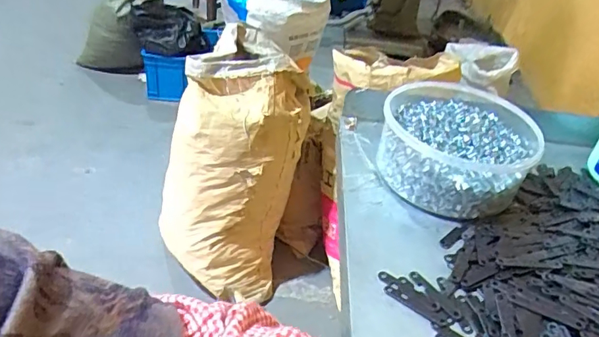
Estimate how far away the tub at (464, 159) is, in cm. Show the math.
Edge pixels: (376, 152), (544, 152)
Real size ~ 17.0 cm
Size in the image = 544 - 376 = 168 px
Focal length ~ 510 px
Depth = focal length * real size / size in the image = 510 * 17.0 / 168 = 51.6 cm
